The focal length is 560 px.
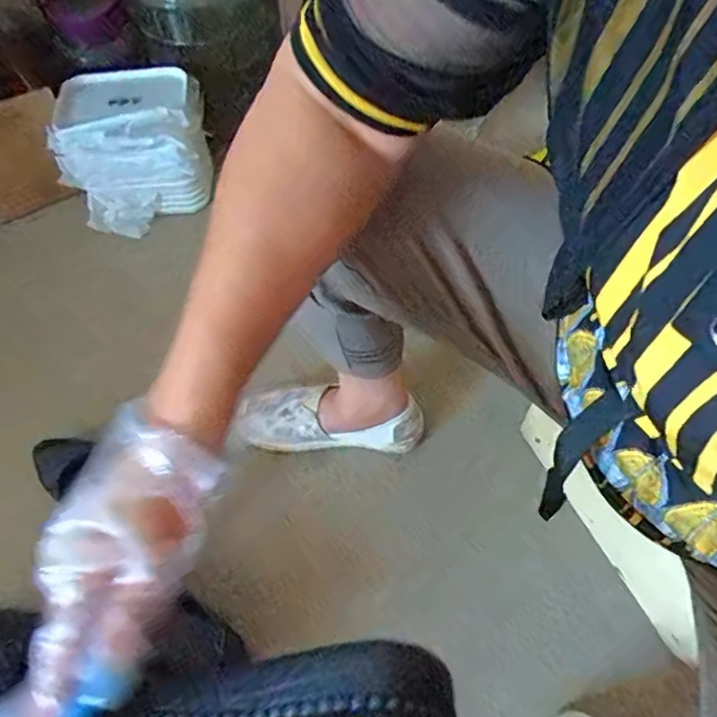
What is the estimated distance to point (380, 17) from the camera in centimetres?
25.8

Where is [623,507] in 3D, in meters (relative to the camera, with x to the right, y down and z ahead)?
(0.175, 0.099, 0.368)

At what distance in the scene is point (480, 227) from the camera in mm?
407

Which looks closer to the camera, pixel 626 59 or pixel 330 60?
pixel 626 59

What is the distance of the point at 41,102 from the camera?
0.852 meters

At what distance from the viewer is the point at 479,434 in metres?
0.788

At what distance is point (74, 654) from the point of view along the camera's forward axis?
0.827 ft

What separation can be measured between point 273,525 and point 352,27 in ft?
1.940

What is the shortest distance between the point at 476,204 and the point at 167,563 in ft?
0.992

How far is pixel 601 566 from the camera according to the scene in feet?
2.231

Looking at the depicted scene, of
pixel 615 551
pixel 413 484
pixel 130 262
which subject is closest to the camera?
pixel 615 551

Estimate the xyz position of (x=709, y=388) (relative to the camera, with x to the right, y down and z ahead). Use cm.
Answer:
(13.5, 1.2, 21.4)

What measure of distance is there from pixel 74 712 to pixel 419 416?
0.516 meters

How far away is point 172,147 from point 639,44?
0.756 m

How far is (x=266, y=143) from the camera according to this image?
30.3 centimetres

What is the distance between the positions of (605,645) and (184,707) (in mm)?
549

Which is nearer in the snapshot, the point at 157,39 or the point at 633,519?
the point at 633,519

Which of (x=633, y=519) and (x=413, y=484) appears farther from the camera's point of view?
(x=413, y=484)

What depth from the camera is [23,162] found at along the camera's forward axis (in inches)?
37.87

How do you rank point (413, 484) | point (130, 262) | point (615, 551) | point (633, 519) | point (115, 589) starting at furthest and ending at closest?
point (130, 262), point (413, 484), point (615, 551), point (633, 519), point (115, 589)

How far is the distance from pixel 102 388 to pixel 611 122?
1136 mm

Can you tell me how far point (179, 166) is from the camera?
0.863m

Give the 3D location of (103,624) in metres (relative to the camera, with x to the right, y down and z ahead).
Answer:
(-0.118, 0.123, 0.258)
